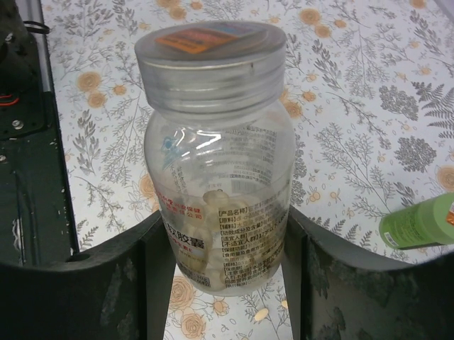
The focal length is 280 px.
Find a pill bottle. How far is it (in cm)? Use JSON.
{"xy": [220, 134], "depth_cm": 7.0}
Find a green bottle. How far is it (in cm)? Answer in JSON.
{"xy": [424, 224], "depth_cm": 28.6}
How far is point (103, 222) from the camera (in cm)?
37.3
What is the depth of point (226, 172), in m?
0.076
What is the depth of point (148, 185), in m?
0.391
